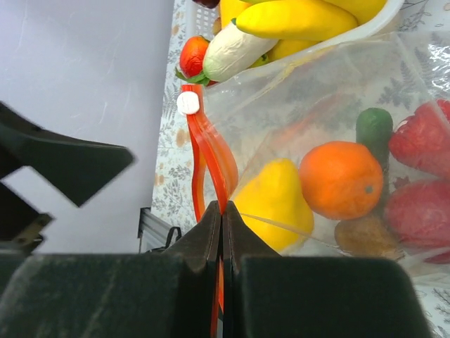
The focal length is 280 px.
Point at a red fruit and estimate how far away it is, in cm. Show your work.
Location: (418, 207)
Edge pixels: (417, 181), (417, 248)
Span in the image = 248 - 181 = 67 px
True span ~ 5.9 cm
Distance from the camera = focal length * true span / span in the image = 280 * 5.9 / 67 = 24.7 cm
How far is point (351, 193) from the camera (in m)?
0.234
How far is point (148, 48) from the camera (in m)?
0.769
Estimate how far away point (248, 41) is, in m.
0.324
